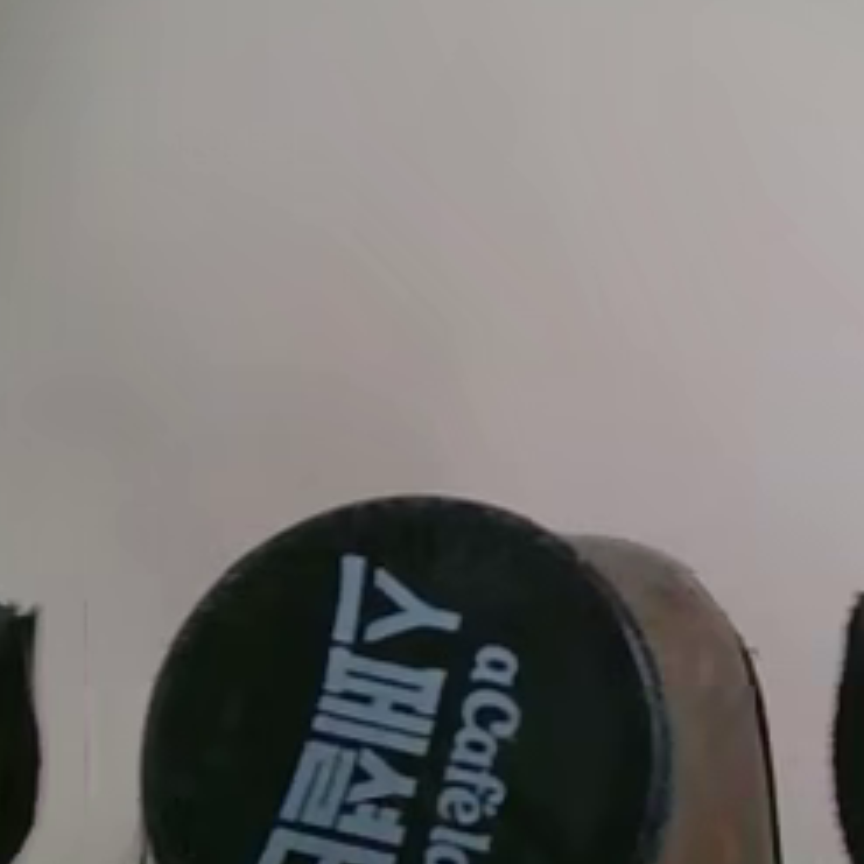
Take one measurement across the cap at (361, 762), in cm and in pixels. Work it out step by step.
True size ≈ 3.6 cm
Edge pixels: (145, 762), (666, 762)
Apparent size = 666 - 145 = 521 px
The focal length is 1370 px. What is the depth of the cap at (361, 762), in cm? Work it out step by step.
Distance from the camera = focal length · true size / apparent size = 1370 · 3.6 / 521 = 9.5 cm
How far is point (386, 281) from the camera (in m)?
0.297
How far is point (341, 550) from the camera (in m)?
0.101
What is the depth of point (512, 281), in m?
0.297
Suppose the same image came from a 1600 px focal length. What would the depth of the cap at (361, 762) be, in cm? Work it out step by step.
Distance from the camera = focal length · true size / apparent size = 1600 · 3.6 / 521 = 11.1 cm
